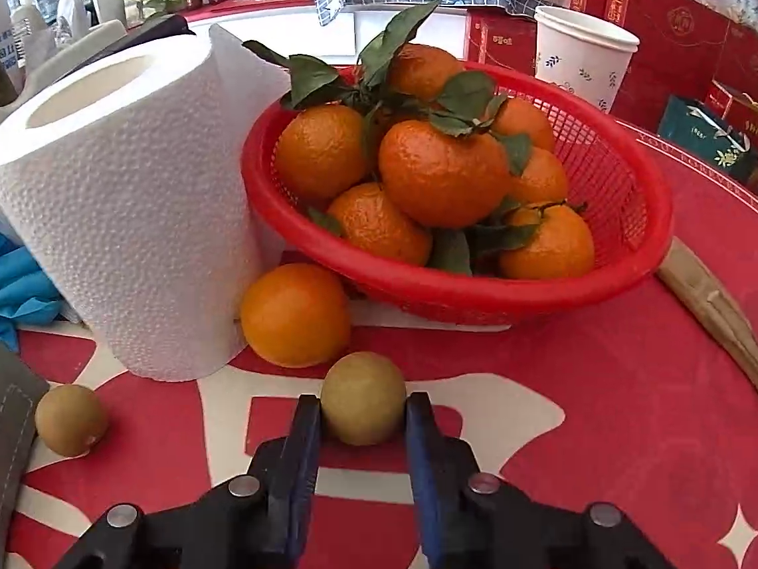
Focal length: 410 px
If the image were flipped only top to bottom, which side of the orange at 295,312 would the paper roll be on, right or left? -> left
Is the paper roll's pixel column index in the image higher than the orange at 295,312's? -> no
